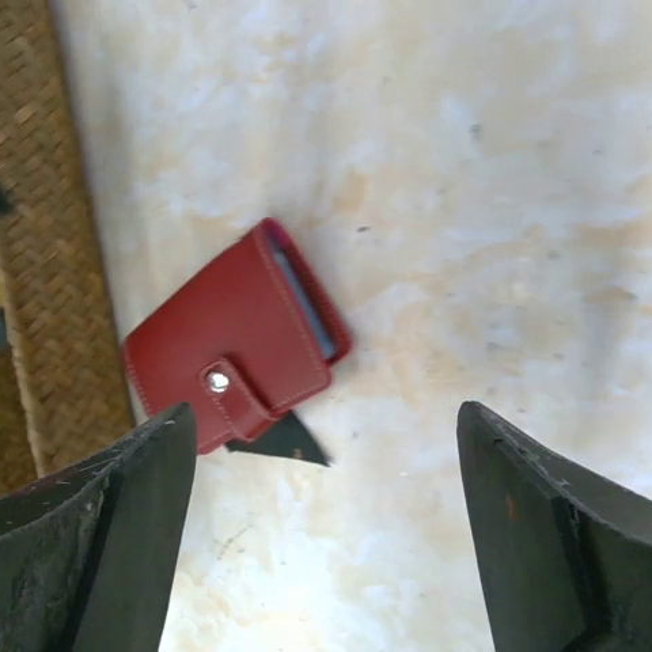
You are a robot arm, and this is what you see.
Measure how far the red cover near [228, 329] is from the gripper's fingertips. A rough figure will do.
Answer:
approx. 5 inches
